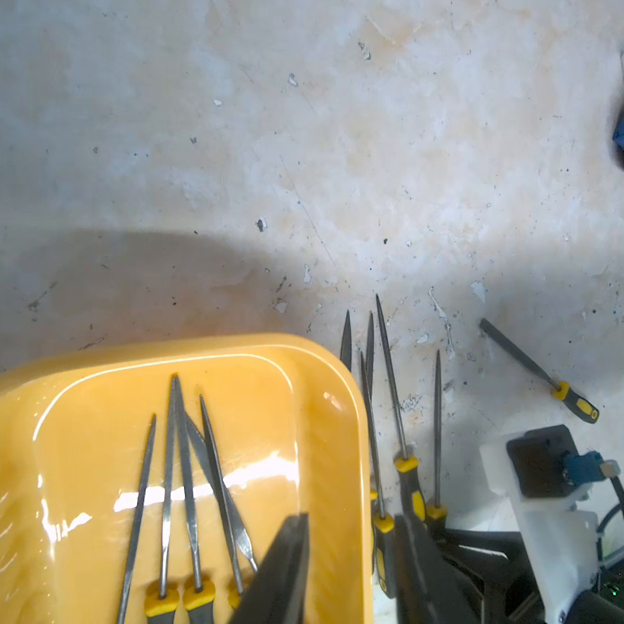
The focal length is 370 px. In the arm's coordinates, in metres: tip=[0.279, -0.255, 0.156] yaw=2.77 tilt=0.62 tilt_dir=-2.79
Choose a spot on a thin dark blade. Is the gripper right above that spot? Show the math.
Thin dark blade: at (490, 329)
Spot straight below the gripper: (361, 532)
Offset right in the picture ≈ 0.195 m
Offset up in the picture ≈ 0.030 m
Picture right, in the arm's axes = (cos(yaw), sin(yaw)) = (cos(2.77), sin(2.77)) = (-0.932, 0.363)
Picture up, in the arm's axes = (-sin(yaw), cos(yaw)) = (-0.363, -0.932)
Move = offset right × picture right + offset up × picture up = 0.195 × (-0.932, 0.363) + 0.030 × (-0.363, -0.932) = (-0.193, 0.043) m
Target = tip + move = (0.279, -0.255) + (-0.193, 0.043) = (0.086, -0.212) m
Length of the move = √((-0.193)² + 0.043²) = 0.198 m
Lined up (within 0.02 m)? 0.198 ≥ 0.02, so no
